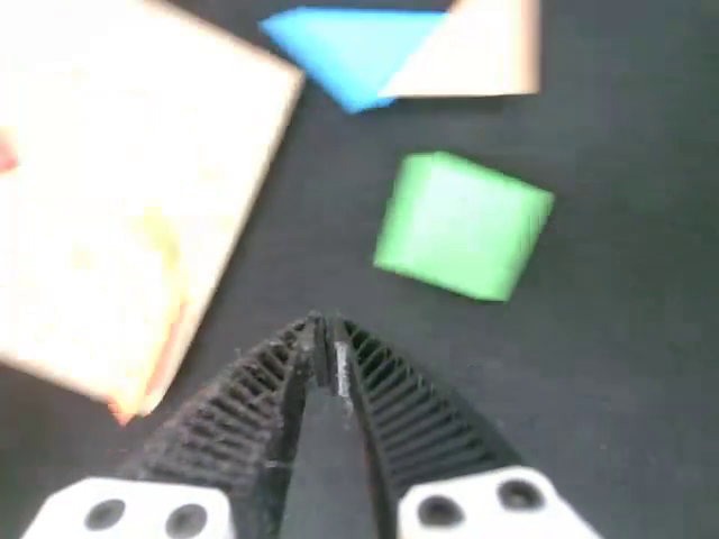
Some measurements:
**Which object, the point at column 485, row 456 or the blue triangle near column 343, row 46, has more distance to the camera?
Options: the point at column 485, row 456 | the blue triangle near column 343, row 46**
the blue triangle near column 343, row 46

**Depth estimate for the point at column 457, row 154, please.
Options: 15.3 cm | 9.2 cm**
15.3 cm

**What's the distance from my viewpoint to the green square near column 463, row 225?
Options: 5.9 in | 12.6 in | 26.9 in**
5.9 in

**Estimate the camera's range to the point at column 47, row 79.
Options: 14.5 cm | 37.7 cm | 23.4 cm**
14.5 cm

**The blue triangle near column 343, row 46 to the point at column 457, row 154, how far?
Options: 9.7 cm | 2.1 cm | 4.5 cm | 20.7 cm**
4.5 cm

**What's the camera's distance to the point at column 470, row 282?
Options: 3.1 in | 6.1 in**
6.1 in

